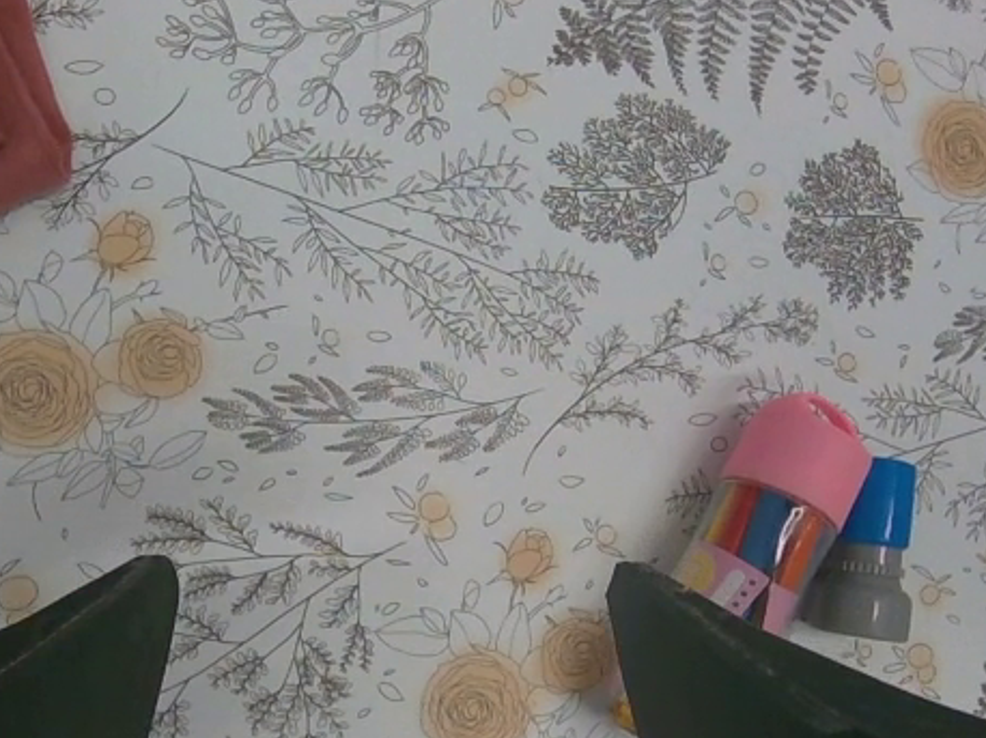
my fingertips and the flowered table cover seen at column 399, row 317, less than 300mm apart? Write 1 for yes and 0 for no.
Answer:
1
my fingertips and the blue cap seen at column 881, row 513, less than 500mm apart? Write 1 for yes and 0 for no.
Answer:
1
